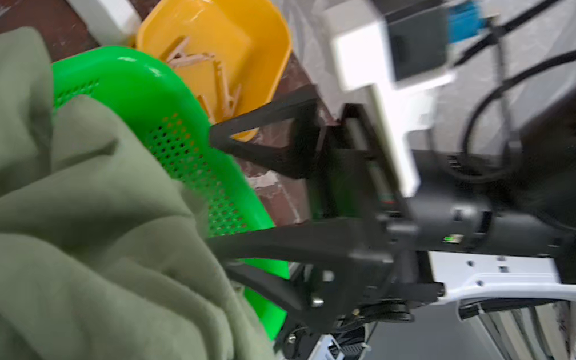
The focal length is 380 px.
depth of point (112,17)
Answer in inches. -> Depth: 14.4 in.
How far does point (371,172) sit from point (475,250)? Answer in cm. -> Roughly 8.2 cm in a straight line.
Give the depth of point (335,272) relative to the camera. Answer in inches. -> That's 7.3 in.
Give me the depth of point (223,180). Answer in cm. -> Its depth is about 34.9 cm.
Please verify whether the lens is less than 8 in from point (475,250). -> No
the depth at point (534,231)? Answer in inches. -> 9.5 in.
